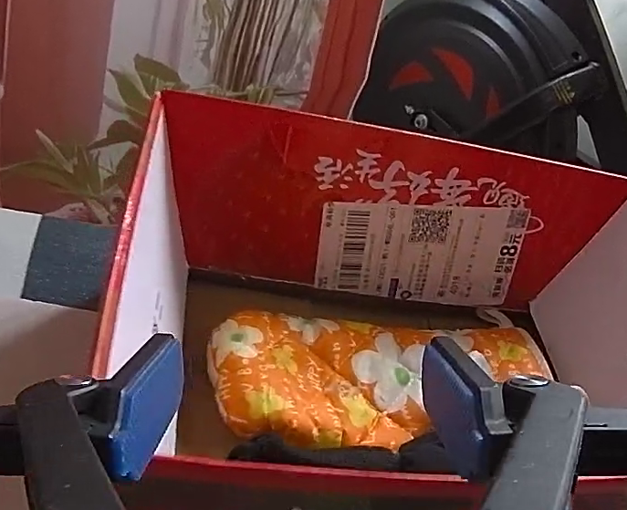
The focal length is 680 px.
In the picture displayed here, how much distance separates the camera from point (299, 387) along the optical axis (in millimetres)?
339

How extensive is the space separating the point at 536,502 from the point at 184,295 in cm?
34.6

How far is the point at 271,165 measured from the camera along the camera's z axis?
1.242 ft

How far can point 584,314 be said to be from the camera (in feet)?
1.350

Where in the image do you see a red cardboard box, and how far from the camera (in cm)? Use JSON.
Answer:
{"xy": [403, 193], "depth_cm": 39.6}

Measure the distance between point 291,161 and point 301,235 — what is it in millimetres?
50

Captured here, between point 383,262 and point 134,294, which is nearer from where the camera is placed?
point 134,294

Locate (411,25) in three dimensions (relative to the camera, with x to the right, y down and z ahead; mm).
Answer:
(175, -405, 1154)

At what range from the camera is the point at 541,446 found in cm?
8.5

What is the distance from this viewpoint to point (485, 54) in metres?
1.048

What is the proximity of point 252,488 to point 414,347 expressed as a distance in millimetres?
223

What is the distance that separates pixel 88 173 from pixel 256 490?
645 mm

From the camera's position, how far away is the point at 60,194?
75.7cm

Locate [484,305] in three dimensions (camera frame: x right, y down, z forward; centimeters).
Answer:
(11.5, 3.5, 45.2)

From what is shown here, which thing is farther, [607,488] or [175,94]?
[175,94]

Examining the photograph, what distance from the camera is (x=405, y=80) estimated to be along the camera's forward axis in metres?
1.195

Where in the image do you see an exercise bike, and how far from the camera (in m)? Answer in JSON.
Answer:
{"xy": [568, 47], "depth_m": 0.945}

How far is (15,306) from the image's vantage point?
37.4 cm

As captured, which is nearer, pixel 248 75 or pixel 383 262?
pixel 383 262
